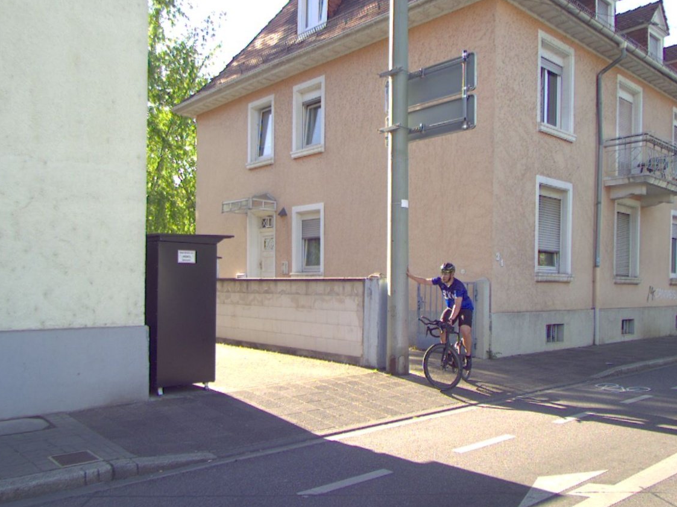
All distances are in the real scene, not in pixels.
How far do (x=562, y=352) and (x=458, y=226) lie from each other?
134 inches

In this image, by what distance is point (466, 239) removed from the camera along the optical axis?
42.3ft

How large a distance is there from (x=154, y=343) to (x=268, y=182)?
11079 millimetres

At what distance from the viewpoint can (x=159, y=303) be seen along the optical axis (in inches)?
283

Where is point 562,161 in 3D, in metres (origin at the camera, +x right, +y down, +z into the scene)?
(5.15, -2.04, 14.43)

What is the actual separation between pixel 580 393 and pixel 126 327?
6379 millimetres

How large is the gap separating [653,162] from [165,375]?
13458 millimetres

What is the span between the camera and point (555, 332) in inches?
578

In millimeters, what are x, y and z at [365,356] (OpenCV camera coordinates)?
(433, 1678, 10083)

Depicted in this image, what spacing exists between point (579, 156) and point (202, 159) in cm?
1194

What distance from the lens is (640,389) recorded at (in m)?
9.23

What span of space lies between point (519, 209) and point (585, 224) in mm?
3029

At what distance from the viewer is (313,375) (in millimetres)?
8923

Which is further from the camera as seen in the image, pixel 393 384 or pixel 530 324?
pixel 530 324

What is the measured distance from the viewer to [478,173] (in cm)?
1273

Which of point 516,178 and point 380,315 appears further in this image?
point 516,178

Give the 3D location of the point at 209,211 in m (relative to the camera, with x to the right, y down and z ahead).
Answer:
(-4.41, -1.38, 20.19)

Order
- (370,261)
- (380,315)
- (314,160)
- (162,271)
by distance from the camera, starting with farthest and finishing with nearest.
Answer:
(314,160), (370,261), (380,315), (162,271)

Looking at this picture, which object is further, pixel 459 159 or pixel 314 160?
pixel 314 160

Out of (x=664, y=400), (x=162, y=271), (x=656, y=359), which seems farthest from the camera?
(x=656, y=359)

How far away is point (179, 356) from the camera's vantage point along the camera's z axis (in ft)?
24.1

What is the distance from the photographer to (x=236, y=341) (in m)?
12.9

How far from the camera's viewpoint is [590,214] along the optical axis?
50.5ft
